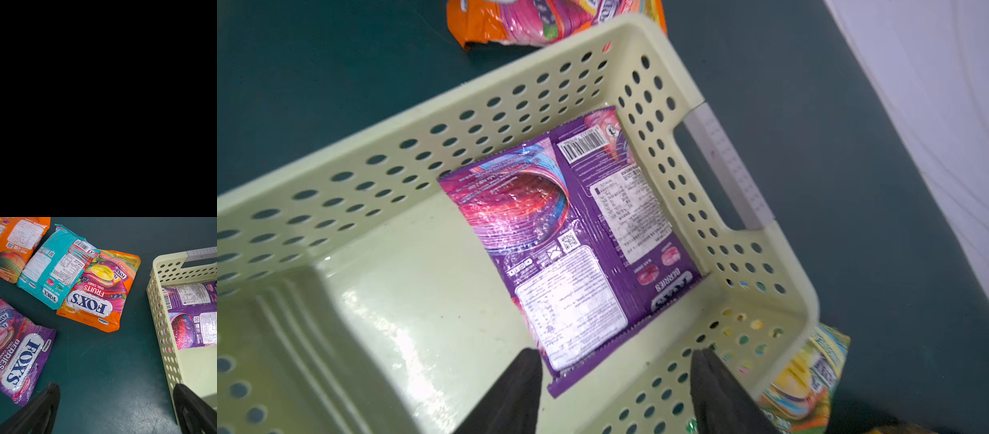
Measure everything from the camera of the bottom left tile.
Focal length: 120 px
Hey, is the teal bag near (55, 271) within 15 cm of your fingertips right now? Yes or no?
no
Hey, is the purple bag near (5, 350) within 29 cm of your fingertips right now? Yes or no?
yes
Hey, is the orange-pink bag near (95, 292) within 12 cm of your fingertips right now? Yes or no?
no
